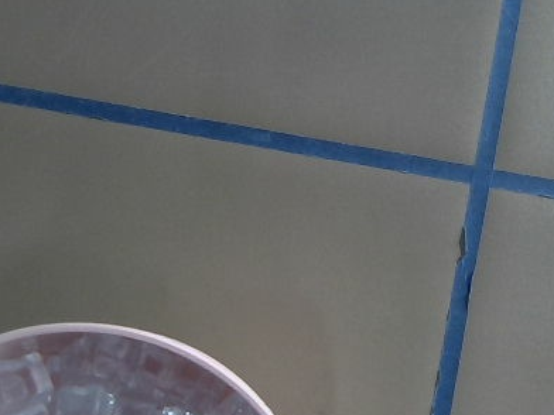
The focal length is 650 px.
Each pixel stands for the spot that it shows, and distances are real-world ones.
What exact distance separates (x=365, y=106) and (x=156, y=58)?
0.387 ft

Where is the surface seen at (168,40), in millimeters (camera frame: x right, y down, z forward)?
(-60, -92, 361)

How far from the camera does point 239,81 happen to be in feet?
1.175

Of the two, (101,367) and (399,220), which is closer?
(101,367)

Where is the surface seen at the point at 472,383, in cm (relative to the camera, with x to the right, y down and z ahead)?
(10.4, 9.4, 34.7)

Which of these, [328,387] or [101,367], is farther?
[328,387]

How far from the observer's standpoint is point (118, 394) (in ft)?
0.980

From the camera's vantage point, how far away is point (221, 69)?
359 mm

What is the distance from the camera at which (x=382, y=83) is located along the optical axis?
0.354 meters

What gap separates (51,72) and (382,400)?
0.254 metres

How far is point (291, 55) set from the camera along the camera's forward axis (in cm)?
35.7

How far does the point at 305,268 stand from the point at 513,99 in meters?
0.145

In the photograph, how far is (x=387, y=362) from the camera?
0.350 meters

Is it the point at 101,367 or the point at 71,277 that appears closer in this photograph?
the point at 101,367

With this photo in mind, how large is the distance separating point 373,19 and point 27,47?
0.630ft

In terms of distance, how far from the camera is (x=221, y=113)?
14.10 inches

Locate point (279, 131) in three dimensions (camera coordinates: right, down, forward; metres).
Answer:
(0.001, -0.041, 0.356)

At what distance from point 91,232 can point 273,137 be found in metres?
0.112

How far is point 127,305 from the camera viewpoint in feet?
1.174

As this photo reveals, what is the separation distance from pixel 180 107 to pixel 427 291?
167 mm

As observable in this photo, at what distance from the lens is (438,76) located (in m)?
0.352
